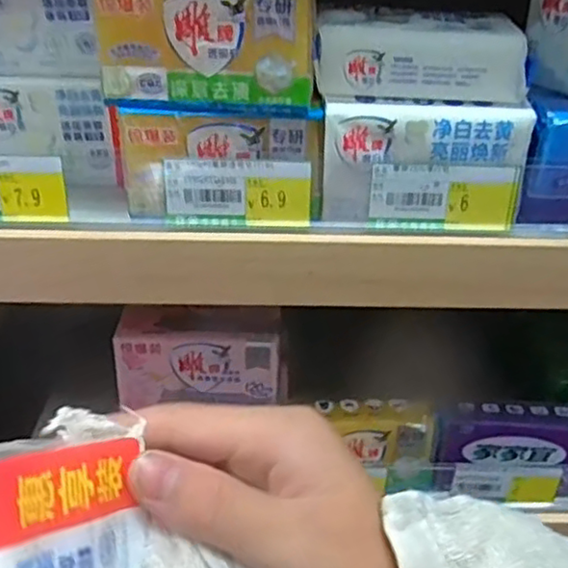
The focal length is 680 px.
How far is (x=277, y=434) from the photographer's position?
21.9 centimetres

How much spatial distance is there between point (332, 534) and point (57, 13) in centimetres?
33.4

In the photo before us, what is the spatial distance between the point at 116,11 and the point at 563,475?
1.414ft

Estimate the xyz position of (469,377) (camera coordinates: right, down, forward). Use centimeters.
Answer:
(19.9, 10.1, 71.3)

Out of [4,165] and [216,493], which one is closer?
[216,493]

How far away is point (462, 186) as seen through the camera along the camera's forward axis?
372 mm

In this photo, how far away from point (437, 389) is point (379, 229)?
398 mm

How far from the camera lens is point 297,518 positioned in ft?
0.66

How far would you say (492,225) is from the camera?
0.38 metres

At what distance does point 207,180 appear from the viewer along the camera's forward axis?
0.37m

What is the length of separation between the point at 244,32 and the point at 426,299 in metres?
0.17

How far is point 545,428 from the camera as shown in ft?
1.59

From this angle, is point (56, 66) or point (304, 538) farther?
point (56, 66)

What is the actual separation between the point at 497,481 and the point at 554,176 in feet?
0.76

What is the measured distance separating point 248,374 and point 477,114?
0.715ft

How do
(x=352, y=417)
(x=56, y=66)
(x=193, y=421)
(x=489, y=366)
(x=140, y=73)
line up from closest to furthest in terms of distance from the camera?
(x=193, y=421) < (x=140, y=73) < (x=56, y=66) < (x=352, y=417) < (x=489, y=366)

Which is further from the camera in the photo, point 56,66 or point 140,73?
point 56,66

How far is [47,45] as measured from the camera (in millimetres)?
405

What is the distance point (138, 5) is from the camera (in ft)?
1.09

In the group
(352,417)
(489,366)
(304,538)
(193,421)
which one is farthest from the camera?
(489,366)

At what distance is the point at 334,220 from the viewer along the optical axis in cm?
38.1

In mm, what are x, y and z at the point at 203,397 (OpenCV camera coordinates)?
(-54, 78, 462)

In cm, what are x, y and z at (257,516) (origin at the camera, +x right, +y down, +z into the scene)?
(-0.8, 7.0, 20.0)
